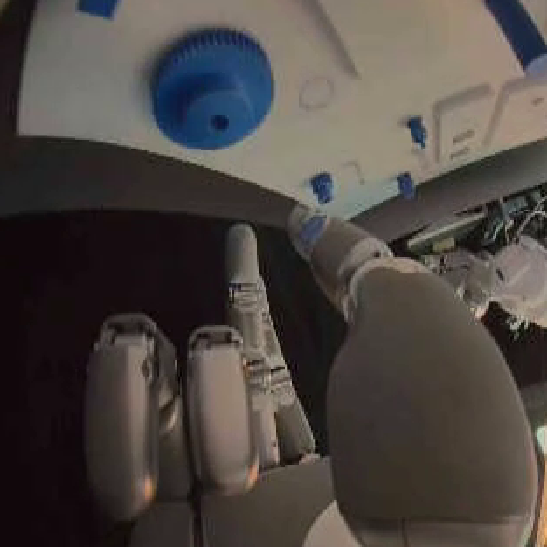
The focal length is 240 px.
hey which is further back, the spot at pixel x=331, y=60 or the spot at pixel x=406, y=103 the spot at pixel x=406, y=103
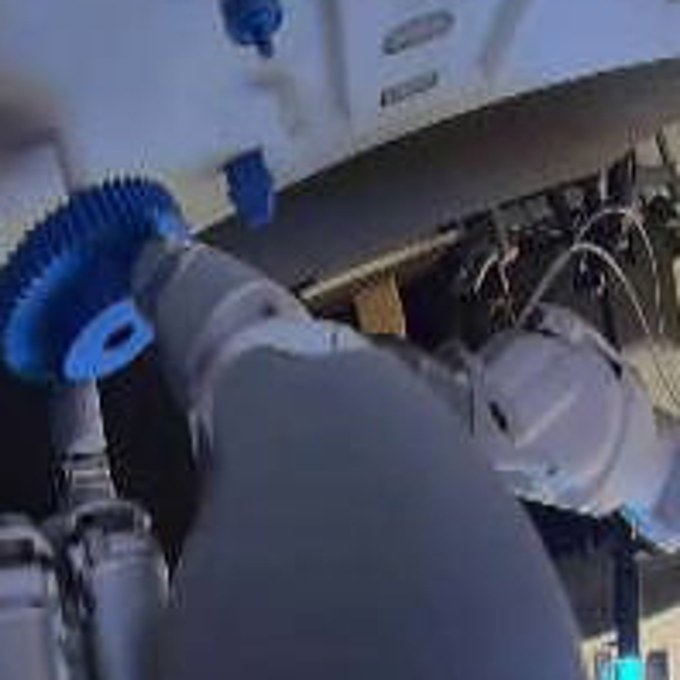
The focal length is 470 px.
hey which is further back, the spot at pixel x=152, y=170 or the spot at pixel x=111, y=101 the spot at pixel x=152, y=170
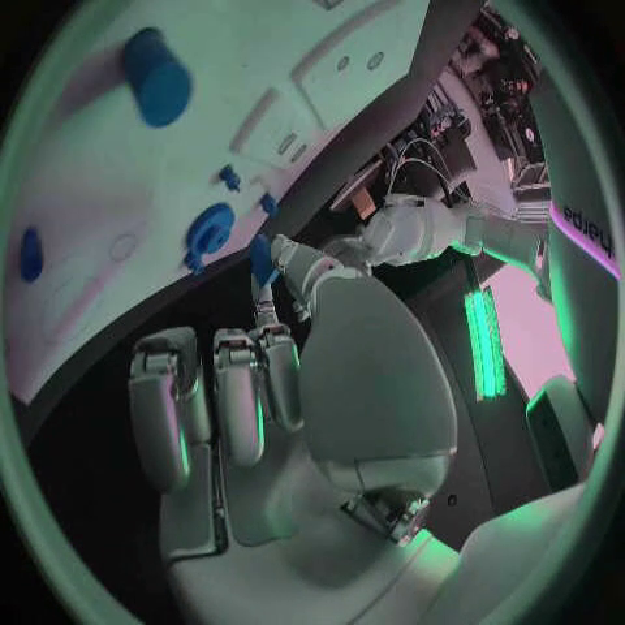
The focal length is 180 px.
hey which is further back, the spot at pixel x=188, y=227 or the spot at pixel x=264, y=141 the spot at pixel x=188, y=227
